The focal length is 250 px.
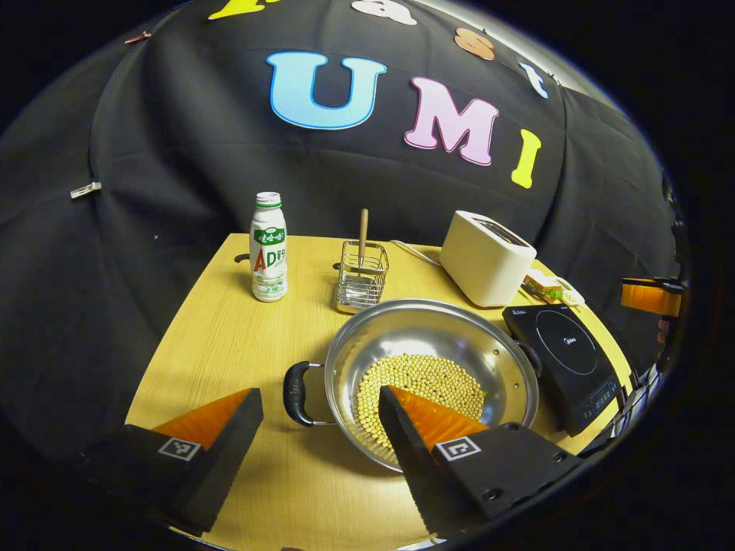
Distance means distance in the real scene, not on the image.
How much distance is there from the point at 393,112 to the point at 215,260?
0.669m

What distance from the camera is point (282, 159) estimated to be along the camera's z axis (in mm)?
555

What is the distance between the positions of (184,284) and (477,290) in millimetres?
826

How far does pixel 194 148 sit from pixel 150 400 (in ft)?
2.104

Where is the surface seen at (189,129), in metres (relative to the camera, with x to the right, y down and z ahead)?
(-0.423, -0.438, 0.392)

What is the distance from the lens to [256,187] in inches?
22.37

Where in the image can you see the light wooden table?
(230, 328)

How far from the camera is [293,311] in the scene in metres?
0.387

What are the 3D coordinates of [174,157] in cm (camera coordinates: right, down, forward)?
(-47.7, -36.4, 41.6)

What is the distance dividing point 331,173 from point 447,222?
1.495 ft

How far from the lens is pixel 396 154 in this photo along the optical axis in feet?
2.139

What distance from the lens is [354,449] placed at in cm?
20.6

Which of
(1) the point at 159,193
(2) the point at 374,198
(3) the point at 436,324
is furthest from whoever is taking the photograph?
(2) the point at 374,198

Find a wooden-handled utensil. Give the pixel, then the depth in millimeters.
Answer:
[363,229], 443 millimeters

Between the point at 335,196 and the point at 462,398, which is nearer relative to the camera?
the point at 462,398

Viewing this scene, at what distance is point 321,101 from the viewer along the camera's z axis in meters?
0.487

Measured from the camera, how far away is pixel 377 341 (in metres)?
0.318

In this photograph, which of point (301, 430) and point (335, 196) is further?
point (335, 196)

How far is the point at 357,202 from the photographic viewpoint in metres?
0.705

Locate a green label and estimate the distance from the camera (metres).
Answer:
[268, 236], 0.334 metres
